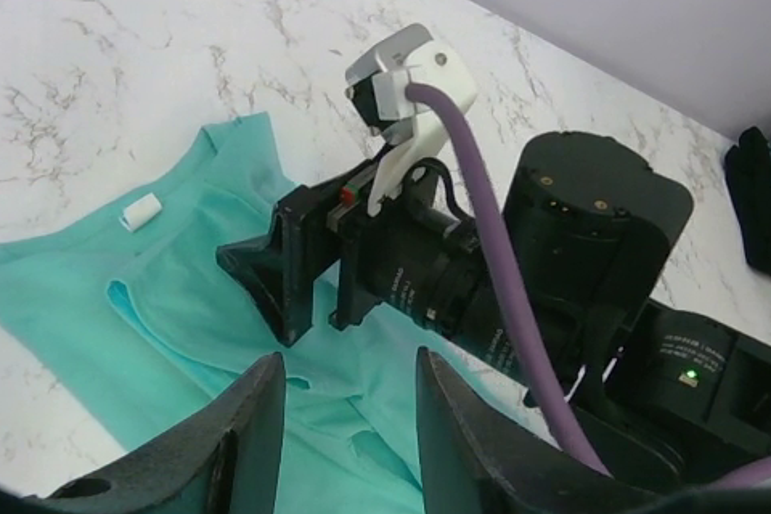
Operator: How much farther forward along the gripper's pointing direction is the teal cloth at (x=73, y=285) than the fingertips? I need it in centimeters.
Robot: 17 centimeters
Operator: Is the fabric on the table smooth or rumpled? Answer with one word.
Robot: Rumpled
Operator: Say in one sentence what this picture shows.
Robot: A black robot arm with a gripper reaches over a teal cloth lying on a white marbled surface.
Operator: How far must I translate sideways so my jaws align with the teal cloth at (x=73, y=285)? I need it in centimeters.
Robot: Left by 17 centimeters
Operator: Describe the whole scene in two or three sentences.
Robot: A rumpled teal cloth lies on a white surface with grey marbling, with a small white object resting on it. A black robot arm with a white fitting and a purple cable reaches in from the right, its gripper over the cloth. The dark fingers of another gripper show at the bottom of the view.
